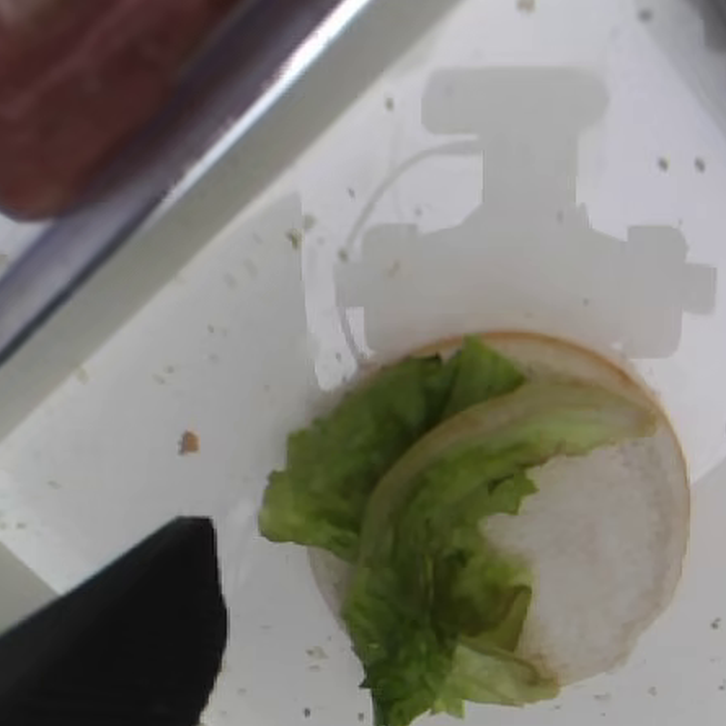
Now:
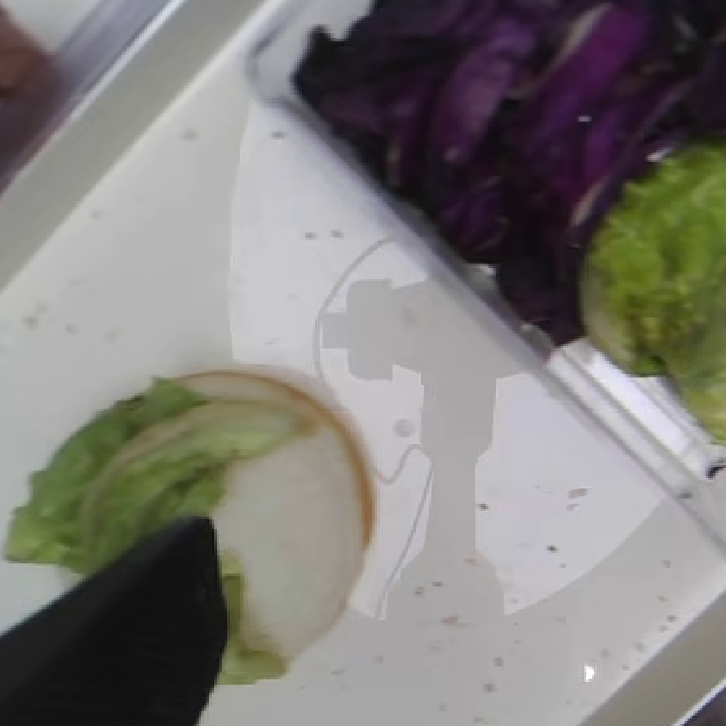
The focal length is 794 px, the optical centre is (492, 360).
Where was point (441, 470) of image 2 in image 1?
out of view
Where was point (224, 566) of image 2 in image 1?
[514, 575]
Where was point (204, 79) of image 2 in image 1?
out of view
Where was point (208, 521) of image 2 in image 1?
on the gripper
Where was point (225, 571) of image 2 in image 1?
[515, 580]
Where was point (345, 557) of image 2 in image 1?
[654, 579]
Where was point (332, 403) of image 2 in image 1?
[655, 388]
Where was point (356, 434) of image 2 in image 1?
[679, 429]
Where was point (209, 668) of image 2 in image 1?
on the gripper
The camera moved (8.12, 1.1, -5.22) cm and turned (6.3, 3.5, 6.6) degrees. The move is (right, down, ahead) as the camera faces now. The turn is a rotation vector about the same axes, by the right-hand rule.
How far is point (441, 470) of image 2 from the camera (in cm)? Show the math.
Same point in image 1: out of view, so can't triangulate
Estimated depth ≈ 25.7 cm
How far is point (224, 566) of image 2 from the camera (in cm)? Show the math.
Same point in image 1: (514, 575)
Lens distortion: small
Without the rotation = (514, 575) rotated by (-6.3, -3.5, -6.6) degrees = (496, 670)
Parallax in x = 496 - 224 = 272 px
Pixels from centre = 496 - 492 = 4 px
Depth = (focal length * move right - pixels from centre * move ahead) / parallax = (794 * 8.12 - 4 * (-5.22)) / 272 = (6447.28 - (-20.88)) / 272 = 6468.16 / 272 = 23.8 cm
